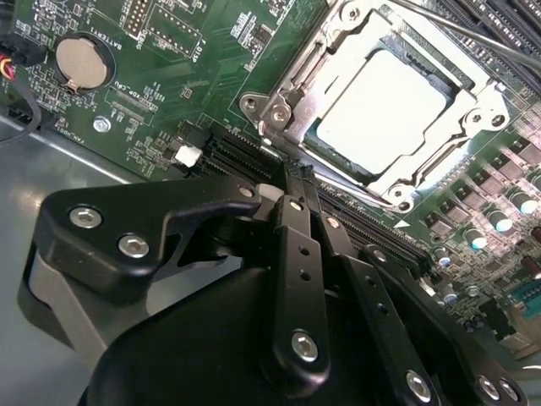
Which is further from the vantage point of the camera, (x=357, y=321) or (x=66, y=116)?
(x=66, y=116)

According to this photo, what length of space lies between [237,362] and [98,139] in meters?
0.136

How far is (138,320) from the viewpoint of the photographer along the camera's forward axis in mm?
67

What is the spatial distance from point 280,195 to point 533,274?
15.6 centimetres

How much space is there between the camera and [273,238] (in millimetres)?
99

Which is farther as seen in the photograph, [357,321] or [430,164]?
[430,164]

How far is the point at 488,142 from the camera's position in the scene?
152mm

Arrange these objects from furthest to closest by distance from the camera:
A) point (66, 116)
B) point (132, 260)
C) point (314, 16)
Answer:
point (66, 116)
point (314, 16)
point (132, 260)

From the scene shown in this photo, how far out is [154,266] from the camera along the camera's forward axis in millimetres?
70

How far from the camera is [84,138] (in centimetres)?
15.8

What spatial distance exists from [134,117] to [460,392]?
0.502ft

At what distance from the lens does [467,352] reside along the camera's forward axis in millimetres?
85

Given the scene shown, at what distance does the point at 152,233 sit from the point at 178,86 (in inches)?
3.48

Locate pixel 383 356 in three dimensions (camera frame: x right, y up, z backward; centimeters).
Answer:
(2.3, -3.2, -6.8)

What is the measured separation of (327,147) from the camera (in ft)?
0.500

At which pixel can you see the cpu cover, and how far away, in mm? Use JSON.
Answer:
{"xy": [325, 51], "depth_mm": 128}

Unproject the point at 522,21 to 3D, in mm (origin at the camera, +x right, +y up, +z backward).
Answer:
(95, 67, -124)

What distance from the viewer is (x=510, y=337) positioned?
0.192 meters
